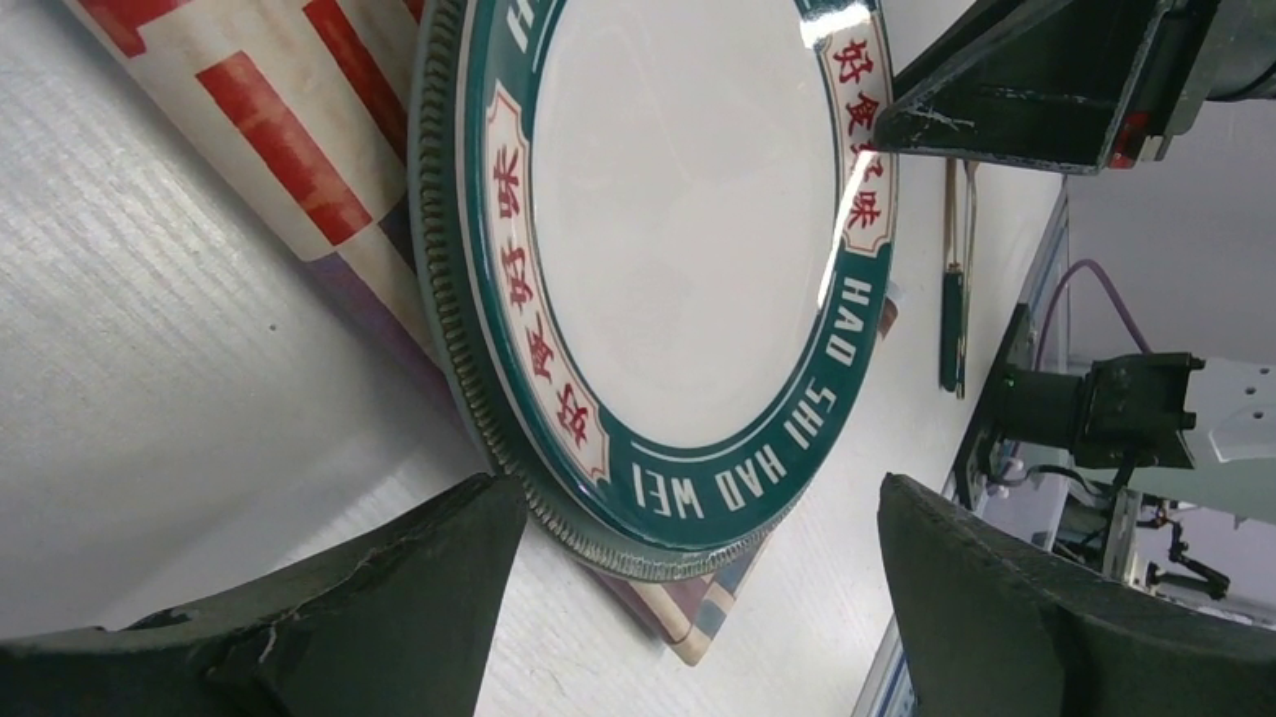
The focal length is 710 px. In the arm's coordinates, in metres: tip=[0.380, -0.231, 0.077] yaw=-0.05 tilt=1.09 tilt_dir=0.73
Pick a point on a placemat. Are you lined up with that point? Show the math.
Placemat: at (276, 77)
Where the gripper would land if it went straight down: (601, 458)
Gap right in the image ≈ -0.057 m
Gap up in the image ≈ 0.075 m
Image right, in the arm's axes = (cos(yaw), sin(yaw)) = (cos(-0.05), sin(-0.05)) = (0.999, -0.050)
Image up, in the arm's axes = (-sin(yaw), cos(yaw)) = (0.050, 0.999)
Move = gap right * image right + gap up * image up = -0.057 * (0.999, -0.050) + 0.075 * (0.050, 0.999) = (-0.053, 0.078) m
Goal = tip + move = (0.380, -0.231) + (-0.053, 0.078) = (0.327, -0.153) m
Length of the move = sqrt((-0.053)^2 + 0.078^2) = 0.094 m
Lined up (within 0.02 m)? 0.094 >= 0.02, so no
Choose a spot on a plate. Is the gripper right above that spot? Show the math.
Plate: at (654, 183)
Where the gripper would land if it went straight down: (601, 458)
Gap right in the image ≈ 0.040 m
Gap up in the image ≈ 0.065 m
Image right, in the arm's axes = (cos(yaw), sin(yaw)) = (cos(-0.05), sin(-0.05)) = (0.999, -0.050)
Image up, in the arm's axes = (-sin(yaw), cos(yaw)) = (0.050, 0.999)
Move = gap right * image right + gap up * image up = 0.040 * (0.999, -0.050) + 0.065 * (0.050, 0.999) = (0.043, 0.063) m
Goal = tip + move = (0.380, -0.231) + (0.043, 0.063) = (0.423, -0.168) m
Length of the move = sqrt(0.043^2 + 0.063^2) = 0.076 m
Lined up (within 0.02 m)? 0.076 >= 0.02, so no
